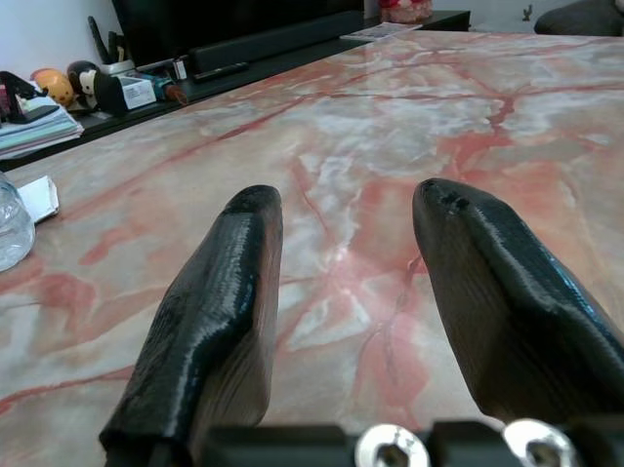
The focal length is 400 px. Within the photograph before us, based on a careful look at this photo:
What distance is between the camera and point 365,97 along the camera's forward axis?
46.0 cm

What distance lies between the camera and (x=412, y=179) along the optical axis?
0.960ft

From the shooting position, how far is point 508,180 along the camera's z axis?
276 mm

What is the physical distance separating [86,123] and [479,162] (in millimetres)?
1019

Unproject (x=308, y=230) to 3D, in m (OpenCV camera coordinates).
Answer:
(-0.003, -0.002, 0.258)

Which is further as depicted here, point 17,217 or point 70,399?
point 17,217

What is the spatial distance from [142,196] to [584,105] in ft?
1.324

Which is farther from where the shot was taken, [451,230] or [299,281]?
[299,281]

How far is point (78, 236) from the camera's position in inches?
11.44

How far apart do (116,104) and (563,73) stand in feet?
3.271

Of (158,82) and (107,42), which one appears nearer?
(158,82)

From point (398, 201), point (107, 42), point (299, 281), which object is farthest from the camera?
point (107, 42)

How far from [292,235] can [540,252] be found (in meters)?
0.199

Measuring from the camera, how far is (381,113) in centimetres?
40.9

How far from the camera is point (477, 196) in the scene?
0.075m

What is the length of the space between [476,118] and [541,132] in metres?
0.059

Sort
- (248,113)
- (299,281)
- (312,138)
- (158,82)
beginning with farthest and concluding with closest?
(158,82) > (248,113) > (312,138) > (299,281)

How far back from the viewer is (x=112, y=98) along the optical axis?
1.034 m

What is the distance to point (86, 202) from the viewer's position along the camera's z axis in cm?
33.5

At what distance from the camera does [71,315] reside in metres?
0.221

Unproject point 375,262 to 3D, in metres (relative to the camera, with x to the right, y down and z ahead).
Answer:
(0.035, 0.016, 0.225)

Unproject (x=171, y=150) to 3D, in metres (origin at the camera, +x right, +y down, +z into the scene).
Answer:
(-0.145, -0.085, 0.405)

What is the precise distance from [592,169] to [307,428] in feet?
0.999
